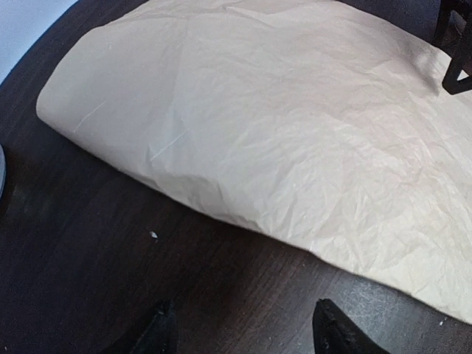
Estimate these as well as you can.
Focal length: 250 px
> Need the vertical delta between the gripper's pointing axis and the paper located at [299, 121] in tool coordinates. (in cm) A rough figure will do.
6 cm up
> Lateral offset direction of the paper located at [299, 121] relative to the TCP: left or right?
Right
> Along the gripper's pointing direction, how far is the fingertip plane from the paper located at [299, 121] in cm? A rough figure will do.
11 cm
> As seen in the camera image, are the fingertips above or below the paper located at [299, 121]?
Below
